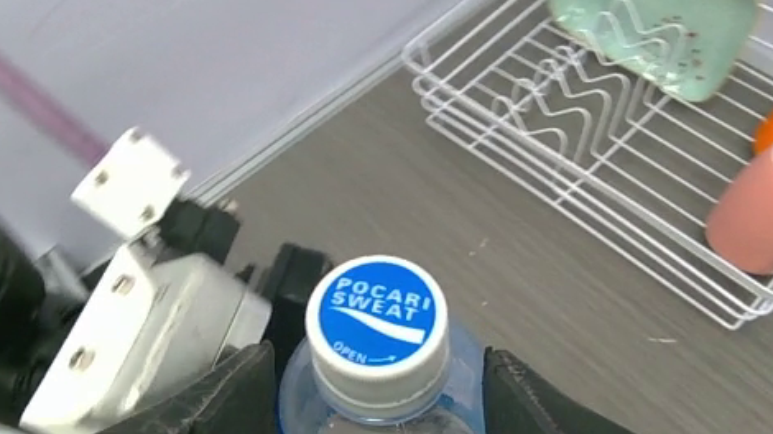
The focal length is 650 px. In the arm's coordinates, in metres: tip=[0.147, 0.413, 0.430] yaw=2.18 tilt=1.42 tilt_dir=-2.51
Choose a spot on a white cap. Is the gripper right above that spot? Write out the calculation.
White cap: at (377, 314)
Going straight down, the gripper lands at: (370, 363)
Error right in the picture ≈ 0.005 m
Error up in the picture ≈ 0.003 m
Picture right, in the arm's axes = (cos(yaw), sin(yaw)) = (cos(2.18), sin(2.18)) = (-0.572, 0.820)
Picture up, in the arm's axes = (-sin(yaw), cos(yaw)) = (-0.820, -0.572)
Move = error right × picture right + error up × picture up = 0.005 × (-0.572, 0.820) + 0.003 × (-0.820, -0.572) = (-0.005, 0.002) m
Target = tip + move = (0.147, 0.413) + (-0.005, 0.002) = (0.142, 0.415) m
Distance to move = √((-0.005)² + 0.002²) = 0.005 m
Lined up (within 0.02 m)? 0.005 < 0.02, so yes
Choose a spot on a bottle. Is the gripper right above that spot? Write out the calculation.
Bottle: at (382, 429)
Going straight down, the gripper lands at: (370, 363)
Error right in the picture ≈ 0.001 m
Error up in the picture ≈ -0.011 m
Picture right, in the arm's axes = (cos(yaw), sin(yaw)) = (cos(2.18), sin(2.18)) = (-0.572, 0.820)
Picture up, in the arm's axes = (-sin(yaw), cos(yaw)) = (-0.820, -0.572)
Move = error right × picture right + error up × picture up = 0.001 × (-0.572, 0.820) + (-0.011) × (-0.820, -0.572) = (0.008, 0.007) m
Target = tip + move = (0.147, 0.413) + (0.008, 0.007) = (0.155, 0.420) m
Distance to move = √(0.008² + 0.007²) = 0.011 m
Lined up (within 0.02 m)? 0.011 < 0.02, so yes
